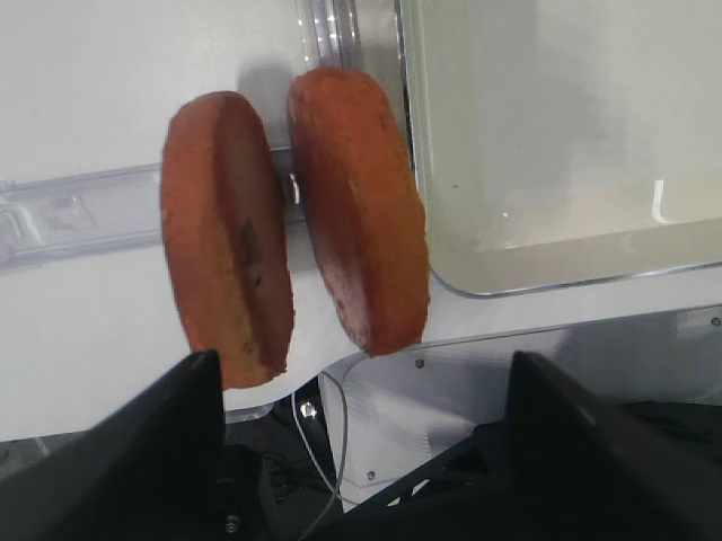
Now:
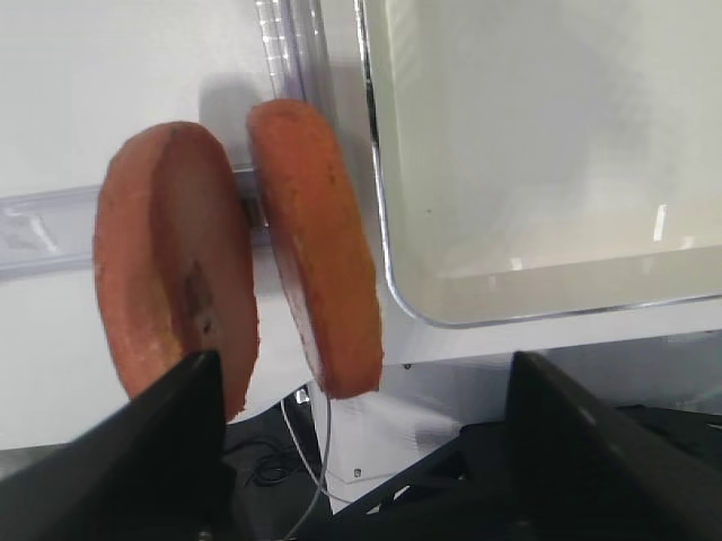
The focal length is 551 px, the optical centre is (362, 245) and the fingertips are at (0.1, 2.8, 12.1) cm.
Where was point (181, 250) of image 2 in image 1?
[237, 204]
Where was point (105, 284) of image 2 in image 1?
[172, 228]
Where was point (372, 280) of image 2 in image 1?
[422, 222]
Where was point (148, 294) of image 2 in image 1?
[212, 238]
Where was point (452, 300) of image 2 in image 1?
[477, 272]
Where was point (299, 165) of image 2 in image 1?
[351, 116]
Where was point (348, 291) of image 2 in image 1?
[400, 232]
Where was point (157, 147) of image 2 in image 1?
[215, 106]
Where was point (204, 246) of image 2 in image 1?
[253, 207]
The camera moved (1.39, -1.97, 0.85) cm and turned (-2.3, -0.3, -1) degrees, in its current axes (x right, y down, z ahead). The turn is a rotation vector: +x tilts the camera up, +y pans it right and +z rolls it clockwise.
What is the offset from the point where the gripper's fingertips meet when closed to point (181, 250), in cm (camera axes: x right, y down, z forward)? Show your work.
In image 1: (237, 204)
Lens distortion: small
Without the rotation = (237, 204) rotated by (2.3, 0.3, 1) degrees = (240, 180)
Parallax in y = 180 - 250 = -70 px
Pixels from centre = 180 - 245 = -65 px
Depth = (focal length × move down - pixels from centre × move ahead) / parallax = (551 × (-1.97) - (-65) × 0.85) / (-70) = (-1085.47 - (-55.25)) / (-70) = -1030.22 / (-70) = 14.7 cm
Right of the camera = (x - centre x) × depth / focal length = (181 - 362) × 14.7 / 551 = -4.8 cm
Down from the camera = (y - centre y) × depth / focal length = (250 - 245) × 14.7 / 551 = 0.1 cm
From the fingertips = (right, down, depth) - fingertips = (-4.8, 0.1, 14.7) - (0.1, 2.8, 12.1) = (-4.9, -2.7, 2.6) cm
Between the fingers? no
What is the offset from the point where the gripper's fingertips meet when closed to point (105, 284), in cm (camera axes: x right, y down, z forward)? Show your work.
In image 1: (172, 228)
Lens distortion: small
Without the rotation = (172, 228) rotated by (2.3, 0.3, 1) degrees = (175, 203)
Parallax in y = 203 - 284 = -81 px
Pixels from centre = 203 - 245 = -42 px
Depth = (focal length × move down - pixels from centre × move ahead) / parallax = (551 × (-1.97) - (-42) × 0.85) / (-81) = (-1085.47 - (-35.7)) / (-81) = -1049.77 / (-81) = 13.0 cm
Right of the camera = (x - centre x) × depth / focal length = (105 - 362) × 13.0 / 551 = -6.1 cm
Down from the camera = (y - centre y) × depth / focal length = (284 - 245) × 13.0 / 551 = 0.9 cm
From the fingertips = (right, down, depth) - fingertips = (-6.1, 0.9, 13.0) - (0.1, 2.8, 12.1) = (-6.2, -1.9, 0.9) cm
Between the fingers? no
